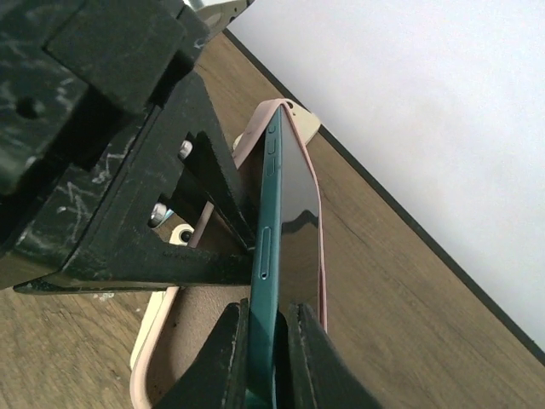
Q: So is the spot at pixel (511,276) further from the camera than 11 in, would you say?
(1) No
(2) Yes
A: 2
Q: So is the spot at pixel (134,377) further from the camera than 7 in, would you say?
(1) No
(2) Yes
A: 1
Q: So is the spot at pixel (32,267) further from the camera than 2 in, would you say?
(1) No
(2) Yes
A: 2
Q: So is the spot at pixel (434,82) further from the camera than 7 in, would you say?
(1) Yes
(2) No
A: 1
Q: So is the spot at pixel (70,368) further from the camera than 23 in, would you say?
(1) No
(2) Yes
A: 1
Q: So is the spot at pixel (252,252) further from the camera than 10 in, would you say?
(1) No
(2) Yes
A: 1
